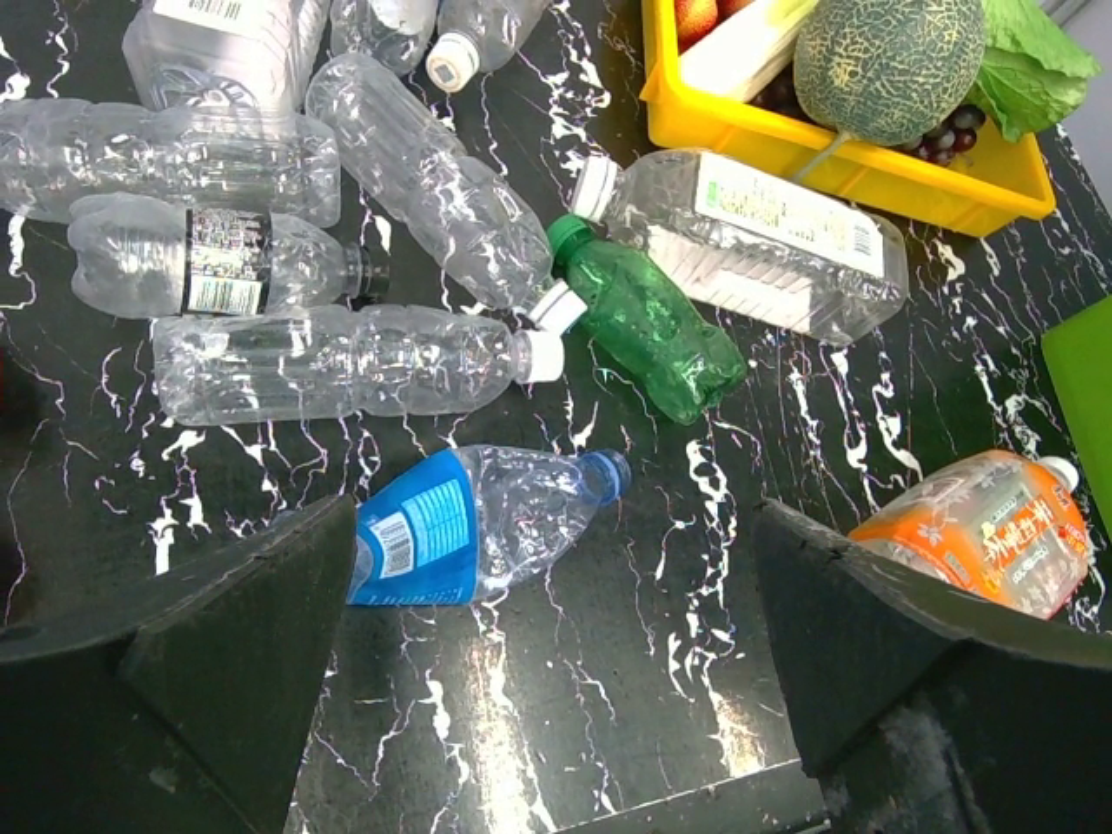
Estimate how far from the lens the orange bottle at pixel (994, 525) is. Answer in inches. 15.9 inches.
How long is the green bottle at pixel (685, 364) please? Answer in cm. 16.0 centimeters.
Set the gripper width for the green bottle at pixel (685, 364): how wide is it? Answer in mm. 58 millimeters.
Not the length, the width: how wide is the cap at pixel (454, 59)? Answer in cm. 3.0 centimeters.
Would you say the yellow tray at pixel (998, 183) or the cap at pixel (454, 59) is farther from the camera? The yellow tray.
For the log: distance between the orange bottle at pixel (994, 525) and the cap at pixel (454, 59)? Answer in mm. 455 millimeters.
